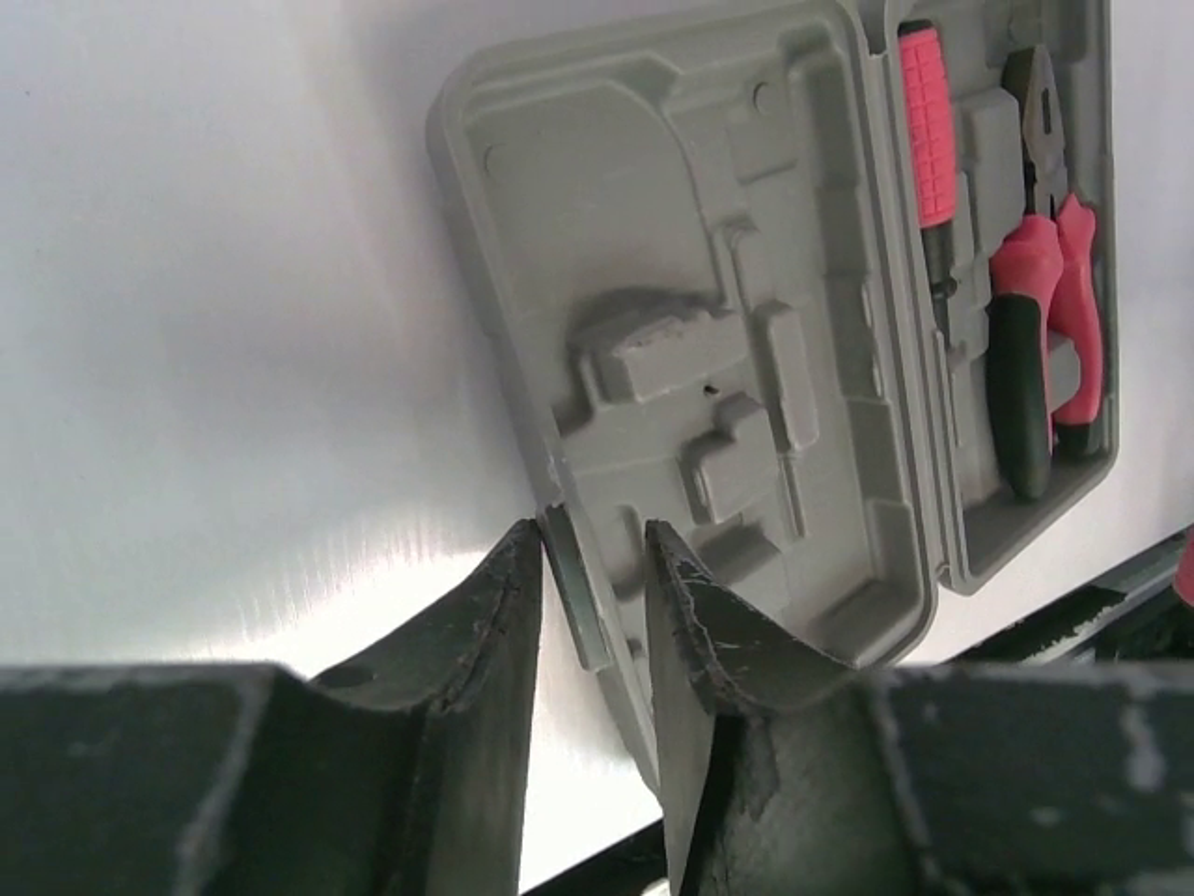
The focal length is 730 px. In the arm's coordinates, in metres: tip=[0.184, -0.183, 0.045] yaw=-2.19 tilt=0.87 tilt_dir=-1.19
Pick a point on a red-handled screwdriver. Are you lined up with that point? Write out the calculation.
Red-handled screwdriver: at (922, 60)
Going straight down, the gripper lands at: (591, 540)
Error right in the image ≈ 0.115 m
Error up in the image ≈ 0.114 m
Image right, in the arm's axes = (cos(yaw), sin(yaw)) = (cos(-2.19), sin(-2.19)) = (-0.580, -0.814)
Image up, in the arm's axes = (-sin(yaw), cos(yaw)) = (0.814, -0.580)
Move = error right × image right + error up × image up = 0.115 × (-0.580, -0.814) + 0.114 × (0.814, -0.580) = (0.026, -0.160) m
Target = tip + move = (0.184, -0.183) + (0.026, -0.160) = (0.210, -0.343) m
Distance to move = √(0.026² + (-0.160)²) = 0.162 m
Lined up (within 0.02 m)? 0.162 ≥ 0.02, so no
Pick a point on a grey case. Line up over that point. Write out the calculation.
Grey case: at (681, 204)
Going straight down, the gripper lands at: (591, 540)
Error right in the image ≈ 0.046 m
Error up in the image ≈ 0.073 m
Image right, in the arm's axes = (cos(yaw), sin(yaw)) = (cos(-2.19), sin(-2.19)) = (-0.580, -0.814)
Image up, in the arm's axes = (-sin(yaw), cos(yaw)) = (0.814, -0.580)
Move = error right × image right + error up × image up = 0.046 × (-0.580, -0.814) + 0.073 × (0.814, -0.580) = (0.033, -0.080) m
Target = tip + move = (0.184, -0.183) + (0.033, -0.080) = (0.217, -0.263) m
Distance to move = √(0.033² + (-0.080)²) = 0.087 m
Lined up before moving (within 0.02 m)? 0.087 ≥ 0.02, so no
